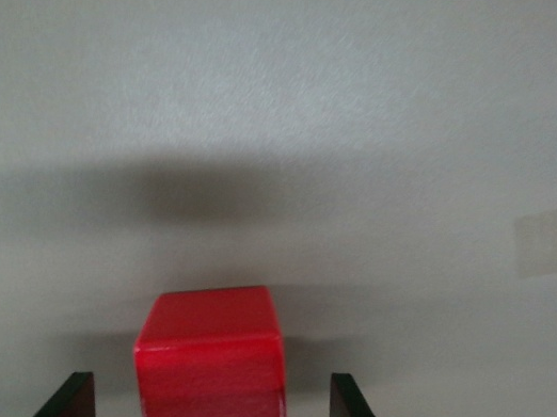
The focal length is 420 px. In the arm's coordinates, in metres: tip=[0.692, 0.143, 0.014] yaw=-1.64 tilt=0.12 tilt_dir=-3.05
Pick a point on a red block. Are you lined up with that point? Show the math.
Red block: at (211, 379)
Spot straight below the gripper: (213, 383)
Error right in the image ≈ 0.001 m
Error up in the image ≈ 0.015 m
Image right, in the arm's axes = (cos(yaw), sin(yaw)) = (cos(-1.64), sin(-1.64)) = (-0.069, -0.998)
Image up, in the arm's axes = (-sin(yaw), cos(yaw)) = (0.998, -0.069)
Move = error right × image right + error up × image up = 0.001 × (-0.069, -0.998) + 0.015 × (0.998, -0.069) = (0.015, -0.002) m
Goal = tip + move = (0.692, 0.143) + (0.015, -0.002) = (0.707, 0.141) m
Distance to move = √(0.015² + (-0.002)²) = 0.015 m
Lined up (within 0.02 m)? 0.015 < 0.02, so yes
